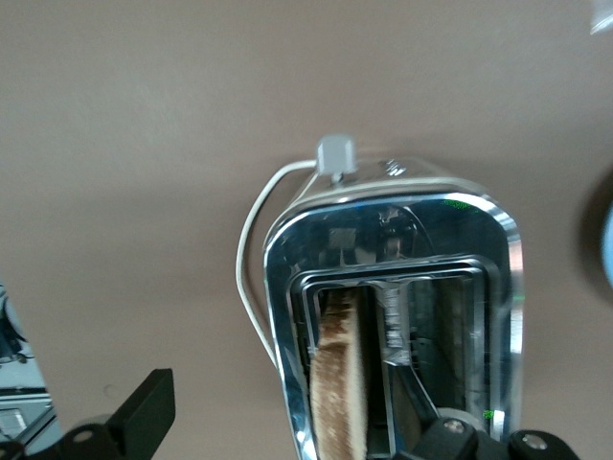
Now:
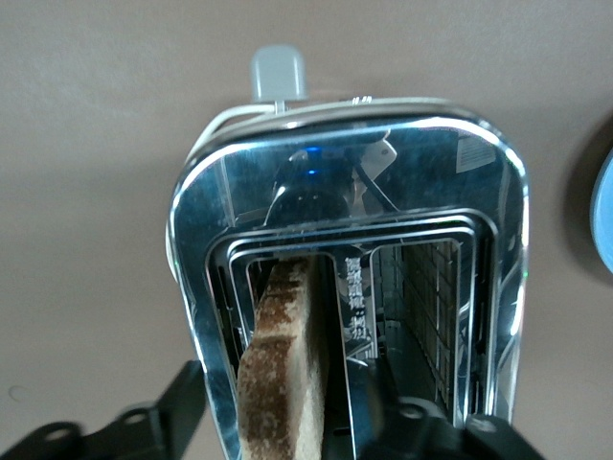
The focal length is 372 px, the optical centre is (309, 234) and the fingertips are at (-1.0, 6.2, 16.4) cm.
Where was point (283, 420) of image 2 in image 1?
[342, 397]
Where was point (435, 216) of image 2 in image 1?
[450, 259]
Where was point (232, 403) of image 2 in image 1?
[300, 393]
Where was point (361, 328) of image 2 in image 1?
[395, 339]
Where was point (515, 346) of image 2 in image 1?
[514, 357]
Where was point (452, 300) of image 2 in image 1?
[466, 321]
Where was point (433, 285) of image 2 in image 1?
[453, 309]
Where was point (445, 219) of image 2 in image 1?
[458, 262]
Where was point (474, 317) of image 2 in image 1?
[484, 334]
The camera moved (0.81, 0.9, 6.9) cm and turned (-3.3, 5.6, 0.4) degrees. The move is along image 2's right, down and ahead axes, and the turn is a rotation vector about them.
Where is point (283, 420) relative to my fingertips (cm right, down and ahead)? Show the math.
In image 1: (342, 397)
Lens distortion: small
Without the rotation = (342, 397) rotated by (3.3, -5.6, -0.4) degrees = (306, 371)
Parallax in y = 371 − 420 = -49 px
Pixels from centre = 371 − 234 = 137 px
Depth = (focal length × move down − pixels from centre × move ahead) ÷ parallax = (372 × 0.9 − 137 × 6.9) ÷ (-49) = (334.8 − 945.3) ÷ (-49) = -610.5 ÷ (-49) = 12.5 cm
Right of the camera = (x − centre x) × depth ÷ focal length = (283 − 309) × 12.5 ÷ 372 = -0.9 cm
Down from the camera = (y − centre y) × depth ÷ focal length = (420 − 234) × 12.5 ÷ 372 = 6.2 cm
From the fingertips = (right, down, depth) − fingertips = (-0.9, 6.2, 12.5) − (-1.0, 6.2, 16.4) = (0.1, 0.0, -3.9) cm
If I closed now, would that point be between the fingertips? maybe
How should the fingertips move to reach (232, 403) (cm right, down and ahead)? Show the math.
In image 1: (300, 393)
Lens distortion: small
Without the rotation = (300, 393) rotated by (3.3, -5.6, -0.4) degrees = (265, 369)
Parallax in y = 369 − 403 = -34 px
Pixels from centre = 369 − 234 = 135 px
Depth = (focal length × move down − pixels from centre × move ahead) ÷ parallax = (372 × 0.9 − 135 × 6.9) ÷ (-34) = (334.8 − 931.5) ÷ (-34) = -596.7 ÷ (-34) = 17.6 cm
Right of the camera = (x − centre x) × depth ÷ focal length = (232 − 309) × 17.6 ÷ 372 = -3.6 cm
Down from the camera = (y − centre y) × depth ÷ focal length = (403 − 234) × 17.6 ÷ 372 = 8.0 cm
From the fingertips = (right, down, depth) − fingertips = (-3.6, 8.0, 17.6) − (-1.0, 6.2, 16.4) = (-2.6, 1.8, 1.2) cm
If I closed now, would that point be between the fingertips? no
